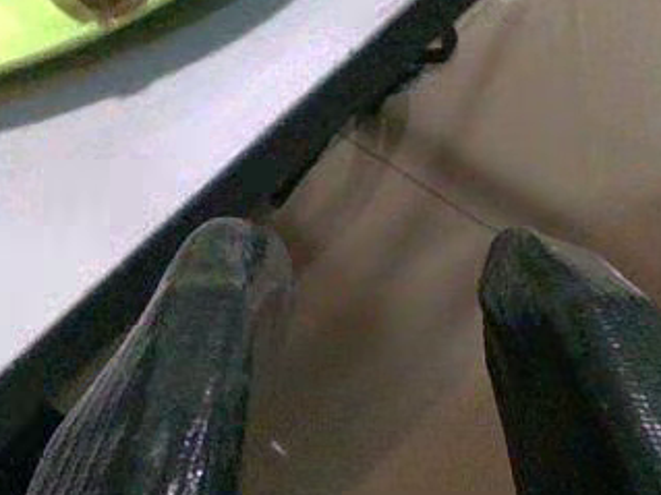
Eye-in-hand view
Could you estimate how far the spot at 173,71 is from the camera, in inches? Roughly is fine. 8in.
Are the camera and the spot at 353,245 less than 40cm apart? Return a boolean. False
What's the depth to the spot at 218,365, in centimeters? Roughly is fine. 7cm.
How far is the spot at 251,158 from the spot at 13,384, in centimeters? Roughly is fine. 7cm.
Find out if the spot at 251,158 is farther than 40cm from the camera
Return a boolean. False
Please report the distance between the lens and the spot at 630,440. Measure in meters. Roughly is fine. 0.06m.
